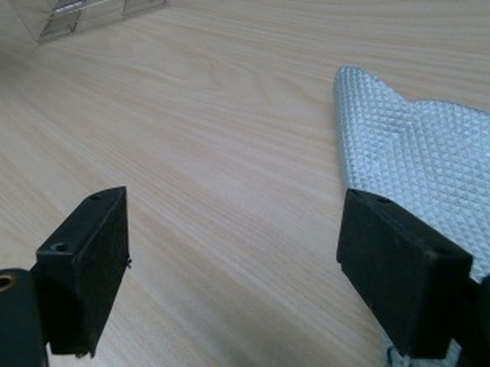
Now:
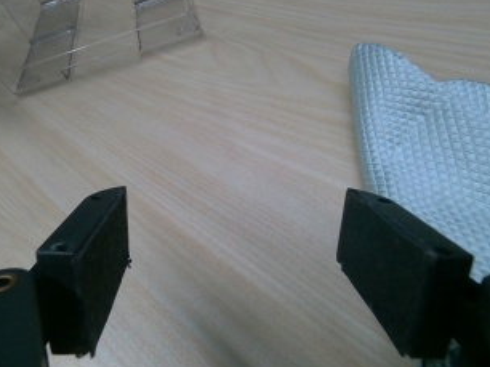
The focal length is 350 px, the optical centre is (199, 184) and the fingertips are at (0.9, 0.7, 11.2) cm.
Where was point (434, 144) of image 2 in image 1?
[407, 159]
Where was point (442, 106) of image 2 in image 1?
[414, 125]
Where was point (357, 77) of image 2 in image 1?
[340, 98]
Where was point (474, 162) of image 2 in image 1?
[441, 176]
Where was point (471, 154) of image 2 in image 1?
[439, 168]
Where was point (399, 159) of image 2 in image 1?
[376, 173]
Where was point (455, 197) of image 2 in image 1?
[425, 207]
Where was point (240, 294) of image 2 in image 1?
[232, 296]
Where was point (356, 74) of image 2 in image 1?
[339, 95]
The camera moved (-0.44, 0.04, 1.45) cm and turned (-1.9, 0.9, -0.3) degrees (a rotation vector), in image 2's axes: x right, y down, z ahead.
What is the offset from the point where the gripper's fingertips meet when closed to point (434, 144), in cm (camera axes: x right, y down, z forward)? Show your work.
In image 1: (407, 159)
Lens distortion: small
With the camera's turn undone = (407, 159) rotated by (1.9, -0.9, 0.3) degrees = (400, 149)
Shift in x = 400 − 434 = -34 px
Pixels from centre = 400 − 199 = 201 px
Depth = (focal length × move right − pixels from centre × move ahead) / shift = (350 × (-0.44) − 201 × 1.45) / (-34) = (-154 − 291.45) / (-34) = -445.45 / (-34) = 13.1 cm
Right of the camera = (x − centre x) × depth / focal length = (434 − 199) × 13.1 / 350 = 8.8 cm
Down from the camera = (y − centre y) × depth / focal length = (144 − 184) × 13.1 / 350 = -1.5 cm
Offset = (right, down, depth) − fingertips = (8.8, -1.5, 13.1) − (0.9, 0.7, 11.2) = (7.9, -2.2, 1.9) cm
Between the fingers? no
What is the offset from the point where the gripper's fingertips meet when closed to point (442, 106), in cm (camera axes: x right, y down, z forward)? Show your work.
In image 1: (414, 125)
Lens distortion: small
With the camera's turn undone = (414, 125) rotated by (1.9, -0.9, 0.3) degrees = (408, 115)
Shift in x = 408 − 442 = -34 px
Pixels from centre = 408 − 199 = 209 px
Depth = (focal length × move right − pixels from centre × move ahead) / shift = (350 × (-0.44) − 209 × 1.45) / (-34) = (-154 − 303.05) / (-34) = -457.05 / (-34) = 13.4 cm
Right of the camera = (x − centre x) × depth / focal length = (442 − 199) × 13.4 / 350 = 9.3 cm
Down from the camera = (y − centre y) × depth / focal length = (106 − 184) × 13.4 / 350 = -3.0 cm
Offset = (right, down, depth) − fingertips = (9.3, -3.0, 13.4) − (0.9, 0.7, 11.2) = (8.4, -3.7, 2.2) cm
Between the fingers? no
